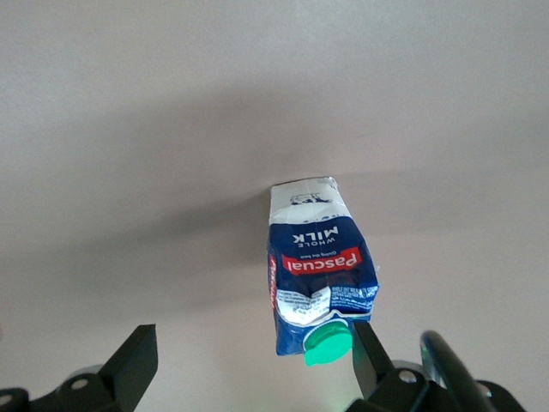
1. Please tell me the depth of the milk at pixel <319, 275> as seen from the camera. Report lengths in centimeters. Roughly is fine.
About 22 centimeters
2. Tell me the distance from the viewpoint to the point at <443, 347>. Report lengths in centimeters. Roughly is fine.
About 12 centimeters
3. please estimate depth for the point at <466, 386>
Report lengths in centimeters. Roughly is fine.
About 10 centimeters
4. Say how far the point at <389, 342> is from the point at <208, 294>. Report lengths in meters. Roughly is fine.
About 0.27 meters
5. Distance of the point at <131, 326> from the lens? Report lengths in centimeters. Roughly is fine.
About 46 centimeters
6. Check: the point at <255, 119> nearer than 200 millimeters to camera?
No
